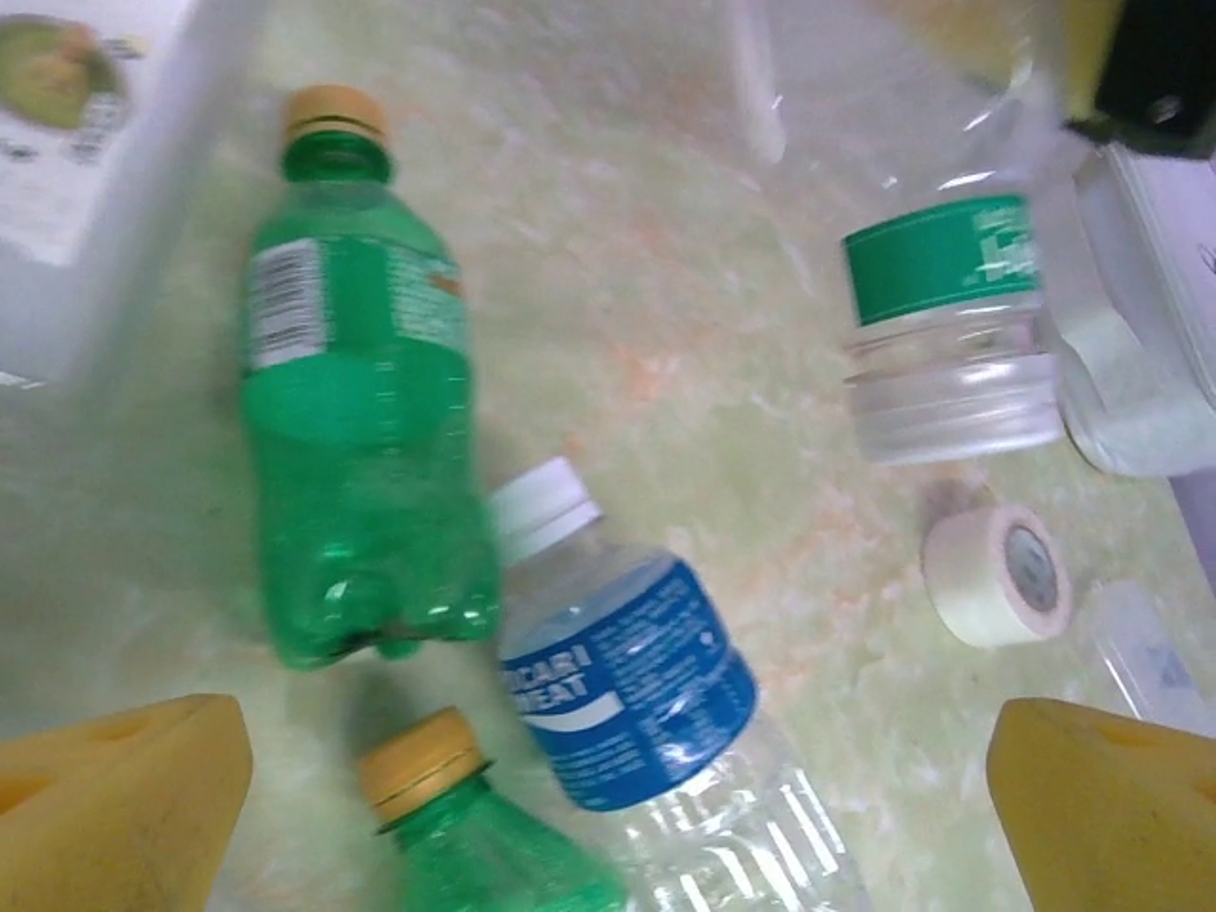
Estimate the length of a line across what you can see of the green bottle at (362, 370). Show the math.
Physical span ≈ 5.4 cm
Edge pixels: (241, 386), (467, 358)
Span in pixels = √((467 - 241)² + (386 - 358)²) = 228 px
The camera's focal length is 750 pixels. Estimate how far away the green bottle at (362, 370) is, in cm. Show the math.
Distance from the camera = focal length × physical span / span in pixels = 750 × 5.4 / 228 = 17.8 cm
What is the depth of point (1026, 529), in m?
0.367
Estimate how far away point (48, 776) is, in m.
0.069
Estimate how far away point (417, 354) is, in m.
0.180
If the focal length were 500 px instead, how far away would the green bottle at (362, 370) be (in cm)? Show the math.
Distance from the camera = focal length × physical span / span in pixels = 500 × 5.4 / 228 = 11.8 cm
